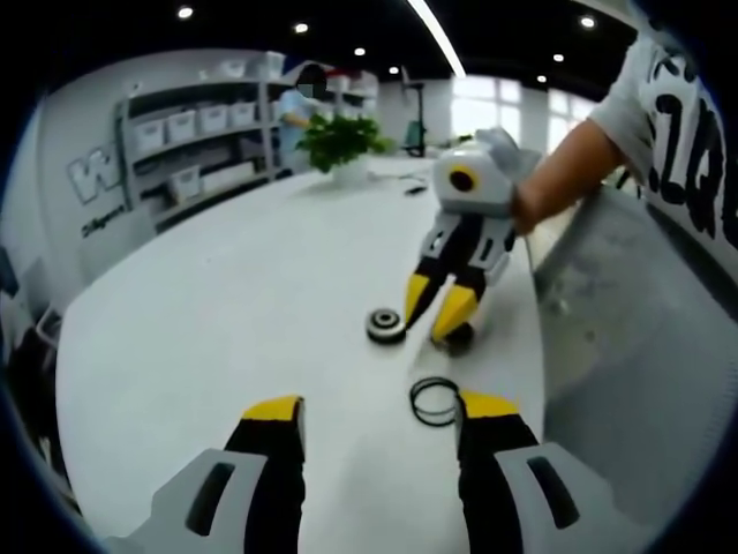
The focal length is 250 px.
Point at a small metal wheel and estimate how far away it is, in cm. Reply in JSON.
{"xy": [385, 326], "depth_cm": 24.1}
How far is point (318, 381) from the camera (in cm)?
20.9
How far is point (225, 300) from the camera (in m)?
0.317
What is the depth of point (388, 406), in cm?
18.5
